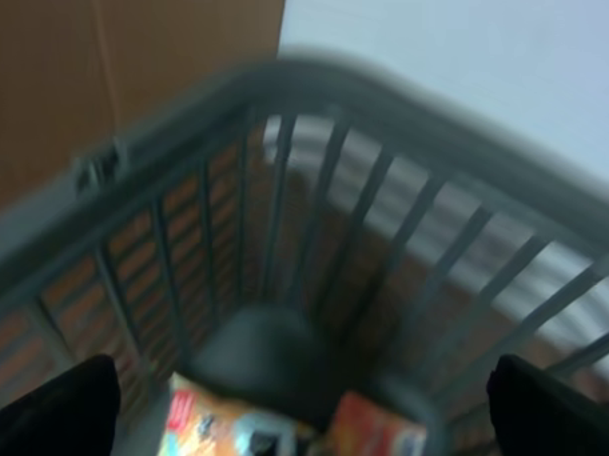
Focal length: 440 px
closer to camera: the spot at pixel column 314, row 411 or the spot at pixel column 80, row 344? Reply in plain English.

Comparing how far the spot at pixel column 314, row 411 and the spot at pixel column 80, row 344 are from the camera, the nearer is the spot at pixel column 80, row 344.

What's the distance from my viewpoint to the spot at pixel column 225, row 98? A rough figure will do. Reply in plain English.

Relative to the camera, the spot at pixel column 225, row 98 sits at a depth of 24 centimeters.

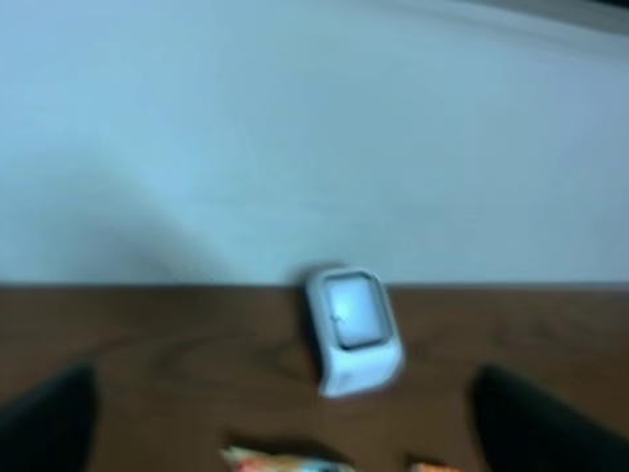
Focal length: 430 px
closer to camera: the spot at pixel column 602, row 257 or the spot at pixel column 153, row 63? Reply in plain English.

Comparing how far the spot at pixel column 602, row 257 and the spot at pixel column 153, row 63 are from the camera, the nearer is the spot at pixel column 153, row 63.

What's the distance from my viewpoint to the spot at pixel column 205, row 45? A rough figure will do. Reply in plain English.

Relative to the camera, the spot at pixel column 205, row 45 sits at a depth of 31 centimeters.

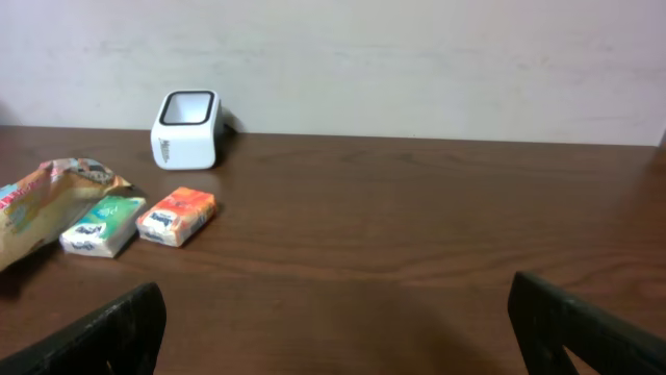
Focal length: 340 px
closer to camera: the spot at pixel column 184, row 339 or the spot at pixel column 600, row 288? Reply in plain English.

Comparing how far the spot at pixel column 184, row 339 and the spot at pixel column 600, row 288 are from the camera, the nearer is the spot at pixel column 184, row 339.

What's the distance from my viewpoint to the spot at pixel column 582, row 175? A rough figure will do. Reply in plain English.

Relative to the camera, the spot at pixel column 582, row 175 sits at a depth of 49 centimeters.

